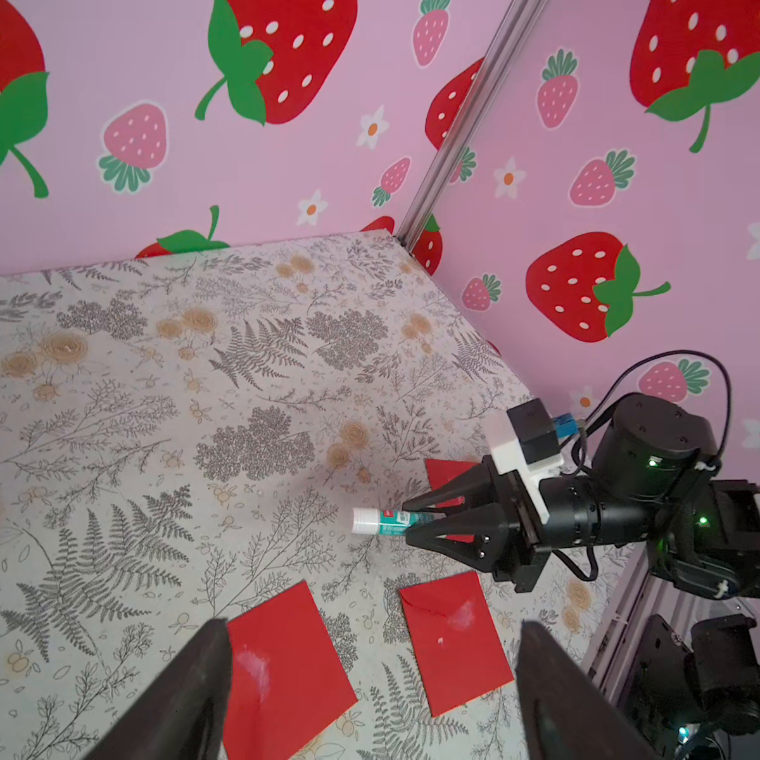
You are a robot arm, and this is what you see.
[INFO] the glue stick near <373, 520> axial distance ahead of gripper: 20.8cm
[INFO] the glue stick near <373, 520> lateral offset from the jaws: left: 0.9cm
